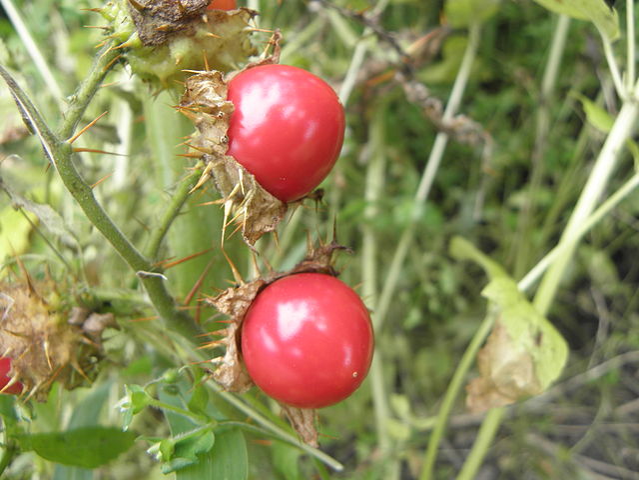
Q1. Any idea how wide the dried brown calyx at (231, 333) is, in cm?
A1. About 2.2cm.

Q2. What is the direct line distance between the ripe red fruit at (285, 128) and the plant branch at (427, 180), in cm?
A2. My estimate is 9.0cm.

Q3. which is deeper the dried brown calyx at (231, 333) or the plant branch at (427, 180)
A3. The plant branch is deeper.

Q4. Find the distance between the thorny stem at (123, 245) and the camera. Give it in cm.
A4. I'd estimate 10.3cm.

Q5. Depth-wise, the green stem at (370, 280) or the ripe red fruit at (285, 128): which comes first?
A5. The ripe red fruit, I think.

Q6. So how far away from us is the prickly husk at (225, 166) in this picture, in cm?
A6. Looks like 9.8cm.

